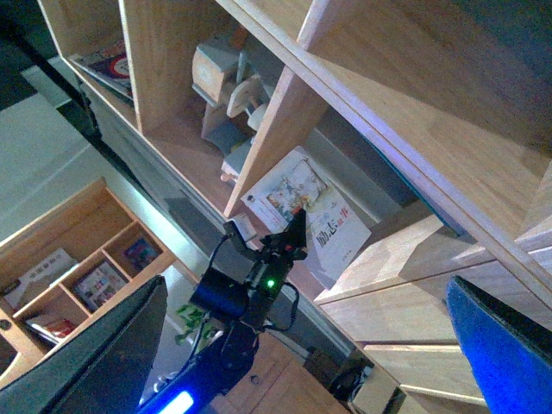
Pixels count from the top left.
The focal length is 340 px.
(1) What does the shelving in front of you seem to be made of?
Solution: Light-coloured wood
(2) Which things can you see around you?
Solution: I can see wooden shelves and drawers, several books or magazines, some small house-shaped objects, a black robot arm with cables and lights, and a bit of green foliage.
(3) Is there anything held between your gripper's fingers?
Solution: No, I don't see anything held between the dark fingers at the edges of my view.
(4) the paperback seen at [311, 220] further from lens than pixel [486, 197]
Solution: yes
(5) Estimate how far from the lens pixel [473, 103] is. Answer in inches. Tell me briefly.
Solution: I'd estimate 17.7 inches.
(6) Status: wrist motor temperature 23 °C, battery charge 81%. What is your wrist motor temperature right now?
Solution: My wrist motor temperature is 23 °C.
